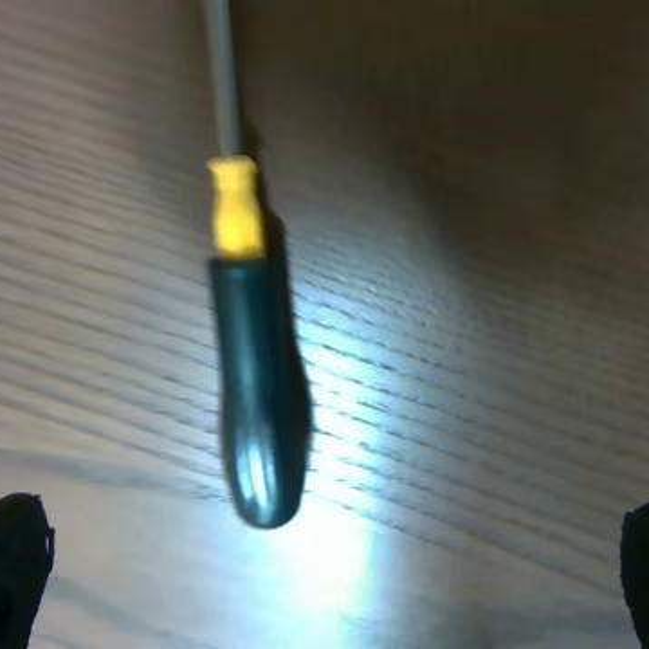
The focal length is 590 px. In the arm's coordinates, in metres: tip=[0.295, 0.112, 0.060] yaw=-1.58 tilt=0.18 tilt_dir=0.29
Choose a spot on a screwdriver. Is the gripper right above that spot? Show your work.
Screwdriver: at (264, 384)
Going straight down, the gripper lands at: (348, 371)
Error right in the picture: about -0.021 m
Error up in the picture: about 0.002 m
Picture right, in the arm's axes = (cos(yaw), sin(yaw)) = (cos(-1.58), sin(-1.58)) = (-0.009, -1.000)
Picture up, in the arm's axes = (-sin(yaw), cos(yaw)) = (1.000, -0.009)
Move = error right * picture right + error up * picture up = -0.021 * (-0.009, -1.000) + 0.002 * (1.000, -0.009) = (0.002, 0.021) m
Target = tip + move = (0.295, 0.112) + (0.002, 0.021) = (0.297, 0.133) m
Length of the move = sqrt(0.002^2 + 0.021^2) = 0.021 m
Lined up (within 0.02 m)? 0.021 >= 0.02, so no
